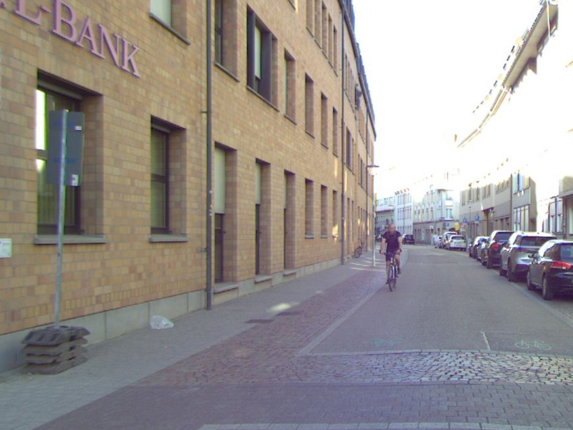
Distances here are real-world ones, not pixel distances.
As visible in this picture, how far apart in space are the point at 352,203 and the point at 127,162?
31.7 meters

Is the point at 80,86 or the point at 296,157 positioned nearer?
the point at 80,86

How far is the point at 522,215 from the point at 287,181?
2067 cm

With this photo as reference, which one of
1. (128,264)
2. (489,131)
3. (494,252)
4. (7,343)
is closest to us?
(7,343)

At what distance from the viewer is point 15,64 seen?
809 cm

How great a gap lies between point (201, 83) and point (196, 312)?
15.5 ft

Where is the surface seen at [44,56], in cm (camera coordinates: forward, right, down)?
(867, -305, -195)

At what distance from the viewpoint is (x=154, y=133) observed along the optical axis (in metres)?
12.8

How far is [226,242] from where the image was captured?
15689 mm

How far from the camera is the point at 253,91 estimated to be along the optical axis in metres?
17.3

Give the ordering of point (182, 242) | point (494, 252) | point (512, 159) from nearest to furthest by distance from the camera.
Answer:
point (182, 242)
point (494, 252)
point (512, 159)

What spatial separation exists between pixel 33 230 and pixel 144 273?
8.70ft

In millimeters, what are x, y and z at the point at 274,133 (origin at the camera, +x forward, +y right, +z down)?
(19267, -308, -2387)

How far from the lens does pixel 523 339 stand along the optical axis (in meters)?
8.12

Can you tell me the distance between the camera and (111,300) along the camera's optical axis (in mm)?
10059

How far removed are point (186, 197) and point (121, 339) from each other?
404cm

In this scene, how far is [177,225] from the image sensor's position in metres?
12.7

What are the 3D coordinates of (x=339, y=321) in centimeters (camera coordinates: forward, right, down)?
(1027, 90, 173)

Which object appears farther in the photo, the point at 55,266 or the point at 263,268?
the point at 263,268

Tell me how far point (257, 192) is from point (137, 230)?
7.88 metres

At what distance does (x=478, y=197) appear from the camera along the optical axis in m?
61.6

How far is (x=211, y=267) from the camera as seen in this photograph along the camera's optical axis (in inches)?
562
